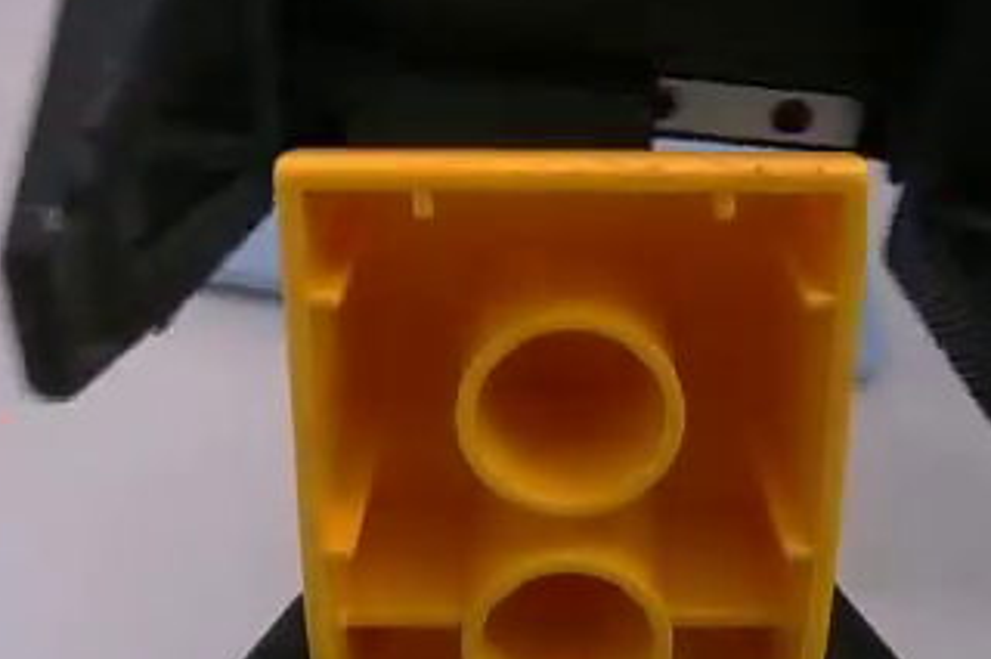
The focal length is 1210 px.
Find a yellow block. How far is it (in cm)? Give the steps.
Location: (577, 363)
Edge pixels: (305, 547), (834, 547)
Size in pixels = 834 − 305 = 529 px
Real size ≈ 3.2 cm
Depth = focal length × real size ÷ size in pixels = 1210 × 3.2 ÷ 529 = 7.3 cm
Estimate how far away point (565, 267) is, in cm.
7.4
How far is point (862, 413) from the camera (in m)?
0.518
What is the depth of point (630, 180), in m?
0.071
